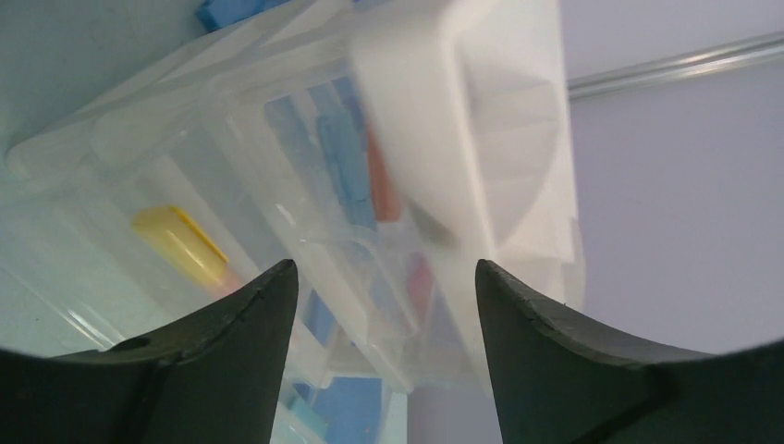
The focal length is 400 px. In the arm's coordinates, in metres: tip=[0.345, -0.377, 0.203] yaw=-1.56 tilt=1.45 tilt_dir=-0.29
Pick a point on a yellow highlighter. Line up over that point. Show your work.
Yellow highlighter: at (170, 230)
Going straight down, the gripper lands at: (77, 304)
Gap right in the picture ≈ -0.025 m (as if seen from straight overhead; perspective puts the point's pixel right of the landing spot)
Gap up in the picture ≈ 0.020 m
Picture right, in the arm's axes = (cos(yaw), sin(yaw)) = (cos(-1.56), sin(-1.56)) = (0.011, -1.000)
Picture up, in the arm's axes = (-sin(yaw), cos(yaw)) = (1.000, 0.011)
Move = gap right · picture right + gap up · picture up = -0.025 · (0.011, -1.000) + 0.020 · (1.000, 0.011) = (0.020, 0.025) m
New position = tip + move = (0.345, -0.377) + (0.020, 0.025) = (0.365, -0.352) m
Distance to move = √(0.020² + 0.025²) = 0.032 m
Lined up to begin with (within 0.02 m)? 0.032 ≥ 0.02, so no
